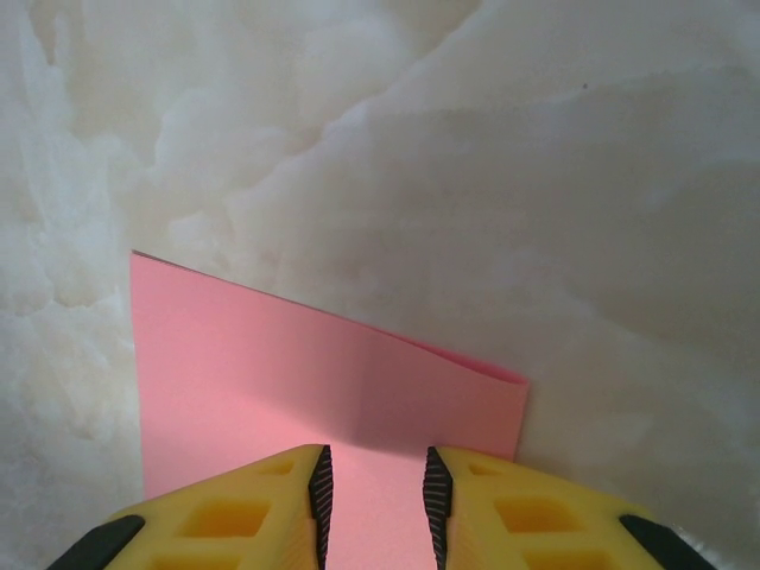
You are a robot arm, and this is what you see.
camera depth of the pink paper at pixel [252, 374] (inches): 4.3
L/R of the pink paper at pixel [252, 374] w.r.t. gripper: left
